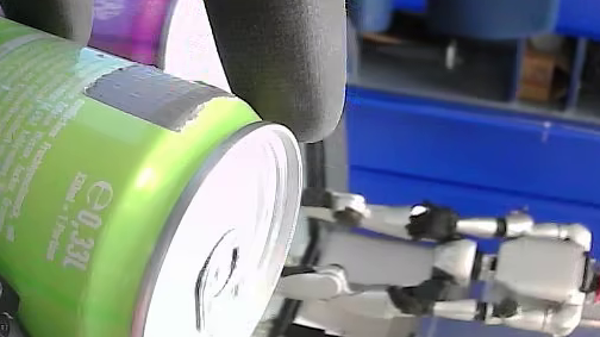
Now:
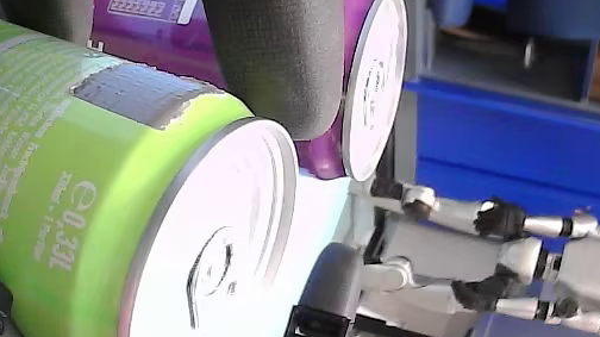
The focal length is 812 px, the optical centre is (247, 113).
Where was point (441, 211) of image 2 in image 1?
[372, 217]
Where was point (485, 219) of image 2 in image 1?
[417, 223]
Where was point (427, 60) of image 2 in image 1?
[353, 67]
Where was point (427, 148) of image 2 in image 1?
[356, 156]
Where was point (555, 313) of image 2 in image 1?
[494, 314]
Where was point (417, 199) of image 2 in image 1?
[347, 207]
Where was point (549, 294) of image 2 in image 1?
[487, 295]
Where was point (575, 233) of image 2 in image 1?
[510, 233]
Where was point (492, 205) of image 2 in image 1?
[424, 209]
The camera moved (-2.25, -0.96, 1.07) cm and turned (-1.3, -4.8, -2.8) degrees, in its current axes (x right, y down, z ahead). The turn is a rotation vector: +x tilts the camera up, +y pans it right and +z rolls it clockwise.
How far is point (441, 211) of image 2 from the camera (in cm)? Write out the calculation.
Same point in image 1: (372, 217)
Lens distortion: too large to triangulate
Estimated depth ≈ 232.0 cm
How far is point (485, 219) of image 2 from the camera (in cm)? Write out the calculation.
Same point in image 1: (417, 223)
Lens distortion: too large to triangulate
Estimated depth ≈ 219.9 cm
